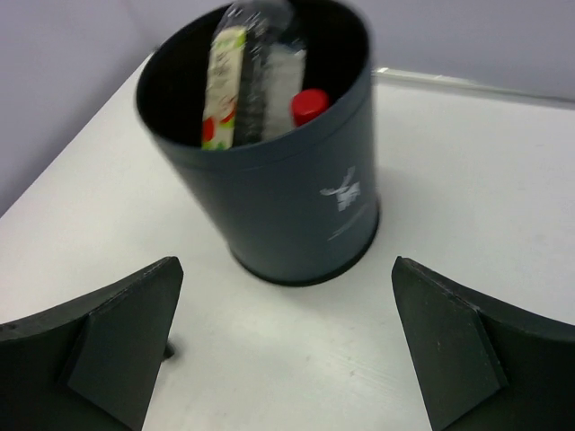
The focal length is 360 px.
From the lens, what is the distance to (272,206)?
0.308 m

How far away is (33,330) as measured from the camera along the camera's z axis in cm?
7.2

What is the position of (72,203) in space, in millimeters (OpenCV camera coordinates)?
(-382, -19, 633)

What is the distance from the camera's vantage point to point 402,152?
1.759 feet

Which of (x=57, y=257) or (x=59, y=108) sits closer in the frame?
(x=57, y=257)

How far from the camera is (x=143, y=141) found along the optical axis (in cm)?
67.8

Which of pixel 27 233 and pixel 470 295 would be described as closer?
pixel 470 295

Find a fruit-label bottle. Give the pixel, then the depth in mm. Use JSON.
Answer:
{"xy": [220, 85], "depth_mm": 329}

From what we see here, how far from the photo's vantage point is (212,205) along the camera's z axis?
33.0 cm

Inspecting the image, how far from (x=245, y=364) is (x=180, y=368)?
0.085 m

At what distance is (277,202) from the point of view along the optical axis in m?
0.303

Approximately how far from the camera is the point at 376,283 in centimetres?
44.1

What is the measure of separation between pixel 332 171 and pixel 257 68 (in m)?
0.123

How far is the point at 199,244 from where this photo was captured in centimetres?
52.7

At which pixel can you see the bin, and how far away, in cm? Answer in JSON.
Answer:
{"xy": [296, 197], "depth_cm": 30.4}

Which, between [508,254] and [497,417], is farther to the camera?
[508,254]

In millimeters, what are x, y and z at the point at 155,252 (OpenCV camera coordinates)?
(-195, 59, 537)

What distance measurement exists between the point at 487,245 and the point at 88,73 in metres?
0.848

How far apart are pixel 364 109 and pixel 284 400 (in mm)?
319
